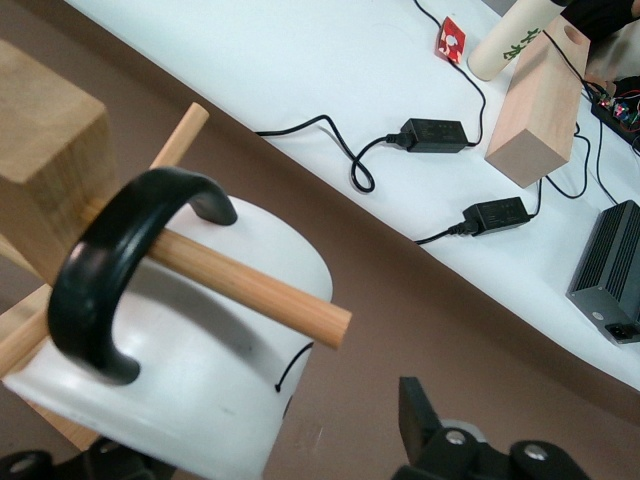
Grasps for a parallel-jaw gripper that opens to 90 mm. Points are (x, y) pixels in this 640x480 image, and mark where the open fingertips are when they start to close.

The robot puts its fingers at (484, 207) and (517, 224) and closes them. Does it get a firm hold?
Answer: No

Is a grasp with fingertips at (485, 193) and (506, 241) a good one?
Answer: Yes

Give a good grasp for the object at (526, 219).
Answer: [[485, 199], [502, 236]]

